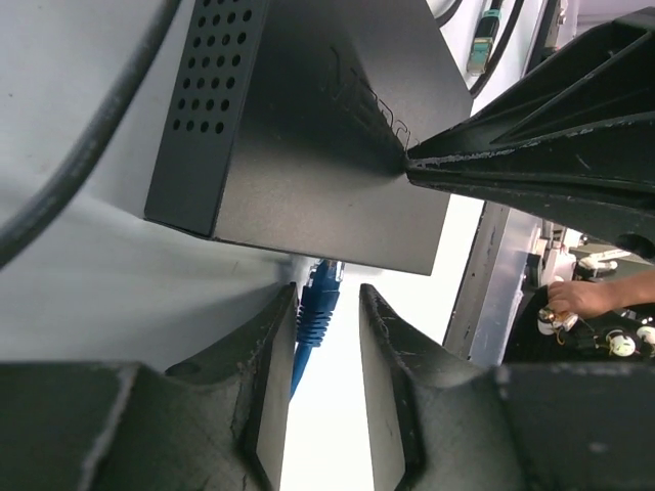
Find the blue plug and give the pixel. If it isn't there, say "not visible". 316,308
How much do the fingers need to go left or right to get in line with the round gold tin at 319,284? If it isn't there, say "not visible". not visible
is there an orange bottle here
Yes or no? no
